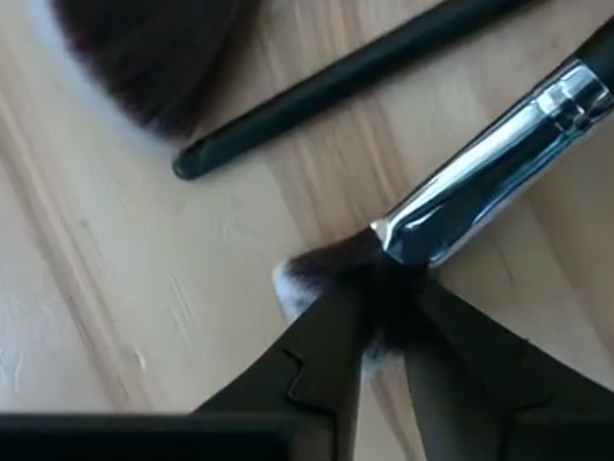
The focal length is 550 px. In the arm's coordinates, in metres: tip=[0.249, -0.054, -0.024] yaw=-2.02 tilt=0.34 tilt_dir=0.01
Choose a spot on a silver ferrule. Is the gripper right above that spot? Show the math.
Silver ferrule: at (500, 179)
Spot straight below the gripper: (386, 294)
Error right in the picture ≈ 0.020 m
Error up in the picture ≈ 0.023 m
Picture right, in the arm's axes = (cos(yaw), sin(yaw)) = (cos(-2.02), sin(-2.02)) = (-0.434, -0.901)
Picture up, in the arm's axes = (-sin(yaw), cos(yaw)) = (0.901, -0.434)
Move = error right × picture right + error up × picture up = 0.020 × (-0.434, -0.901) + 0.023 × (0.901, -0.434) = (0.012, -0.028) m
Target = tip + move = (0.249, -0.054) + (0.012, -0.028) = (0.261, -0.082) m
Distance to move = √(0.012² + (-0.028)²) = 0.030 m
Lined up (within 0.02 m)? 0.030 ≥ 0.02, so no
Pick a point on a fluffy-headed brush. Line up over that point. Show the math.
Fluffy-headed brush: at (135, 27)
Spot straight below the gripper: (386, 294)
Error right in the picture ≈ -0.046 m
Error up in the picture ≈ 0.052 m
Picture right, in the arm's axes = (cos(yaw), sin(yaw)) = (cos(-2.02), sin(-2.02)) = (-0.434, -0.901)
Picture up, in the arm's axes = (-sin(yaw), cos(yaw)) = (0.901, -0.434)
Move = error right × picture right + error up × picture up = -0.046 × (-0.434, -0.901) + 0.052 × (0.901, -0.434) = (0.067, 0.019) m
Target = tip + move = (0.249, -0.054) + (0.067, 0.019) = (0.316, -0.035) m
Distance to move = √(0.067² + 0.019²) = 0.070 m
Lined up before moving (within 0.02 m)? 0.070 ≥ 0.02, so no
